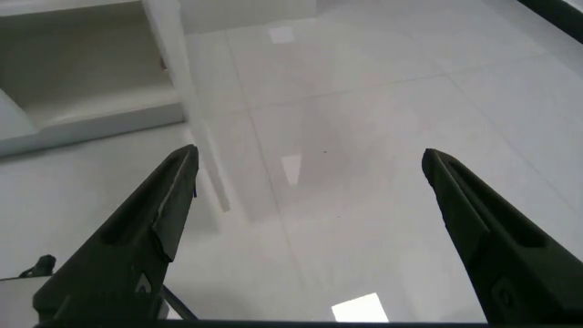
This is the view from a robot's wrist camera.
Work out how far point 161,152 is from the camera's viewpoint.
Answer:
Point 161,152 appears at a camera distance of 85.5 centimeters.
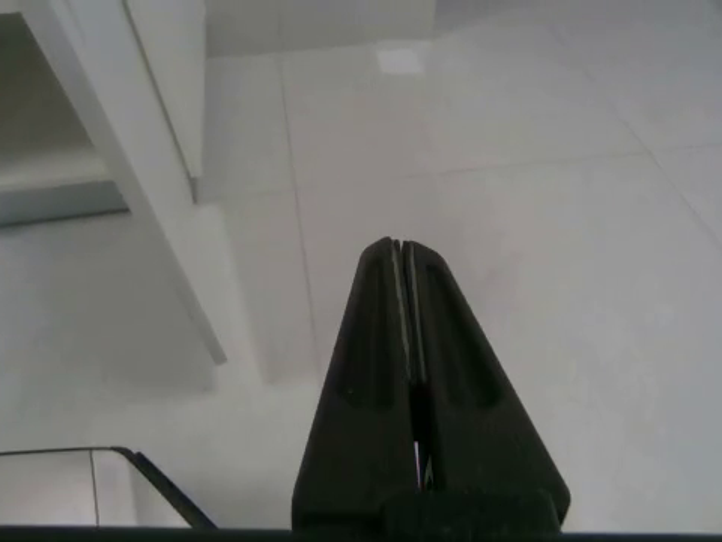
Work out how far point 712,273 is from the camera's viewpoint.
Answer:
Point 712,273 appears at a camera distance of 83.2 centimeters.
